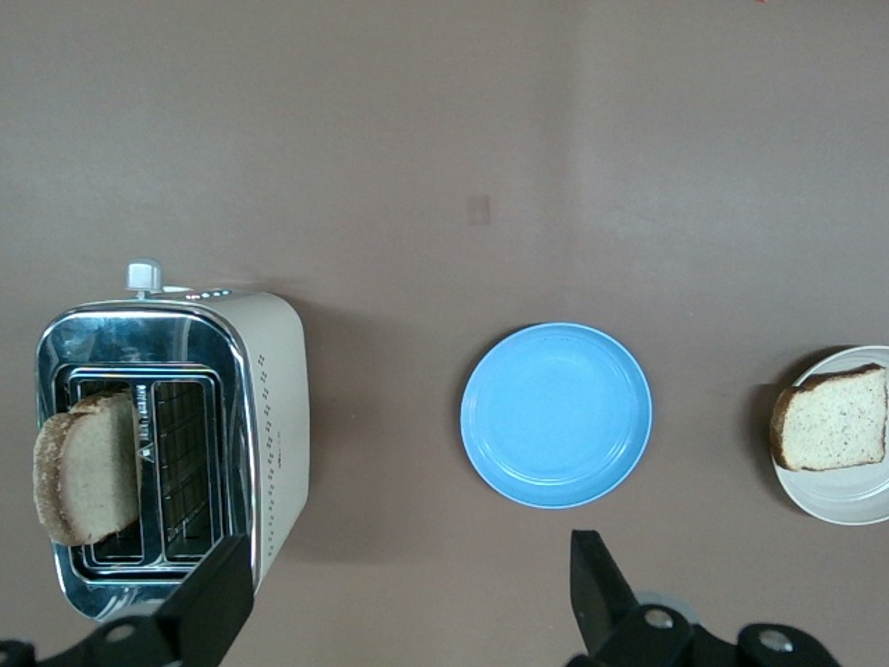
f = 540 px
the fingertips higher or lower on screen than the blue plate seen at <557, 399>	lower
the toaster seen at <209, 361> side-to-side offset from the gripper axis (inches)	6.2 left
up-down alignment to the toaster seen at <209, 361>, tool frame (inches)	1.1 up
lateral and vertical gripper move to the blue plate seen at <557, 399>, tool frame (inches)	4.9 right, 1.4 down
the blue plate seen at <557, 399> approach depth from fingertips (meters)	0.401
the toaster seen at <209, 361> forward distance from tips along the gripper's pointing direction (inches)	8.4
